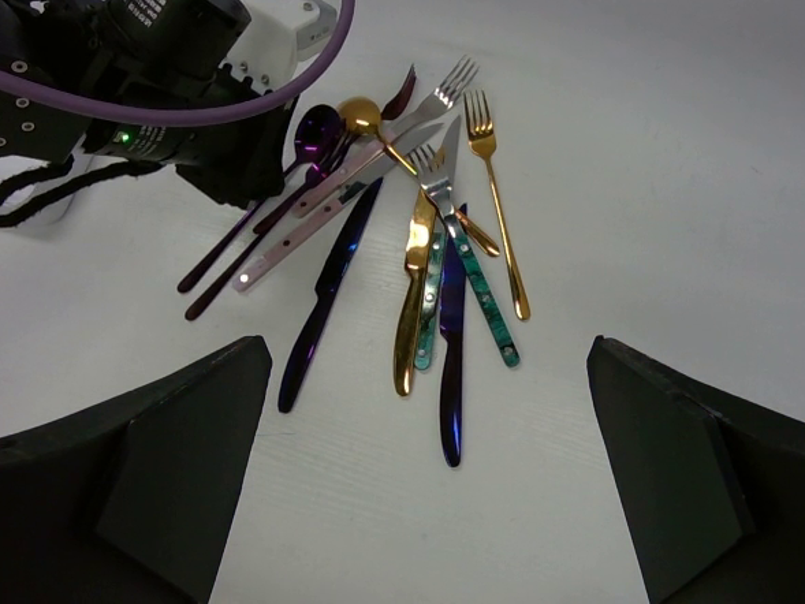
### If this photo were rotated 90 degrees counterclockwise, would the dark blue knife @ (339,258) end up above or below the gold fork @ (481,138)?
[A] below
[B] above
[A] below

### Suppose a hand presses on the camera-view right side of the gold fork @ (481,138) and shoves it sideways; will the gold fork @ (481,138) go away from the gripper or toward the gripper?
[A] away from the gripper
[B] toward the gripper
[B] toward the gripper

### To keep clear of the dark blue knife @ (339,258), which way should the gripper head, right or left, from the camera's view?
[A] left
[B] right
[B] right

